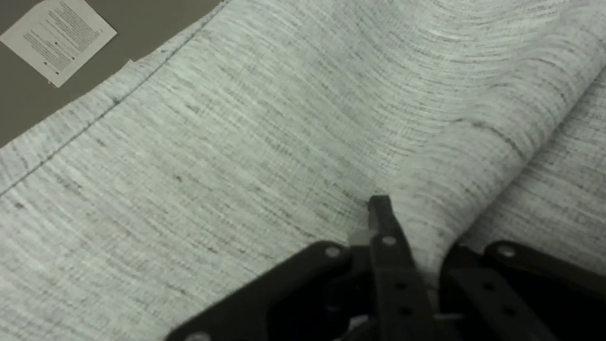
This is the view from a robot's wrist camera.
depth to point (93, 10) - 1.4 m.
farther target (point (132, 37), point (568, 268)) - Point (132, 37).
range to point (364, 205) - 0.2 m.
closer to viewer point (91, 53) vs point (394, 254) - Point (394, 254).
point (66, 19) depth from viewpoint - 1.3 m.
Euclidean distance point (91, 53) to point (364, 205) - 1.5 m.
